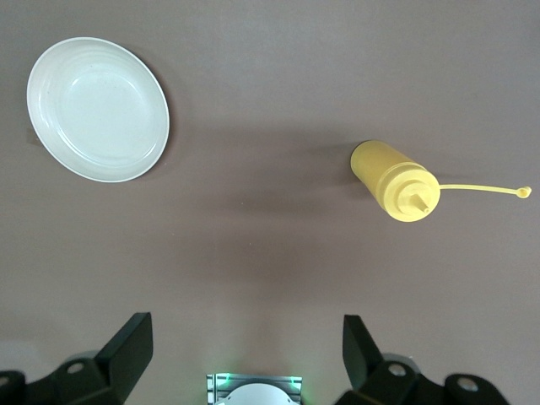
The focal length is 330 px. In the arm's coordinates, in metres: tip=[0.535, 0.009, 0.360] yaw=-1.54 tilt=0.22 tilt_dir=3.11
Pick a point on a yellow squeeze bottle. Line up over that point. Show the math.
Yellow squeeze bottle: pixel (402, 186)
Spot straight below the gripper: (265, 164)
Offset right in the picture ≈ 0.146 m
Offset up in the picture ≈ 0.013 m, ignoring height (the point only appears below the landing spot because of the viewpoint)
Picture right, in the arm's axes = (cos(yaw), sin(yaw)) = (cos(-1.54), sin(-1.54)) = (0.031, -1.000)
Picture up, in the arm's axes = (-sin(yaw), cos(yaw)) = (1.000, 0.031)
Move = offset right × picture right + offset up × picture up = 0.146 × (0.031, -1.000) + 0.013 × (1.000, 0.031) = (0.018, -0.146) m
New position = tip + move = (0.535, 0.009) + (0.018, -0.146) = (0.553, -0.137) m
Distance to move = √(0.018² + (-0.146)²) = 0.147 m
Lined up to begin with (within 0.02 m)? 0.147 ≥ 0.02, so no
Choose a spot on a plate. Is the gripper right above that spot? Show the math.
Plate: pixel (98, 109)
Spot straight below the gripper: (265, 164)
Offset right in the picture ≈ -0.244 m
Offset up in the picture ≈ 0.086 m
Picture right, in the arm's axes = (cos(yaw), sin(yaw)) = (cos(-1.54), sin(-1.54)) = (0.031, -1.000)
Picture up, in the arm's axes = (-sin(yaw), cos(yaw)) = (1.000, 0.031)
Move = offset right × picture right + offset up × picture up = -0.244 × (0.031, -1.000) + 0.086 × (1.000, 0.031) = (0.078, 0.247) m
New position = tip + move = (0.535, 0.009) + (0.078, 0.247) = (0.613, 0.256) m
Distance to move = √(0.078² + 0.247²) = 0.259 m
Lined up (within 0.02 m)? 0.259 ≥ 0.02, so no
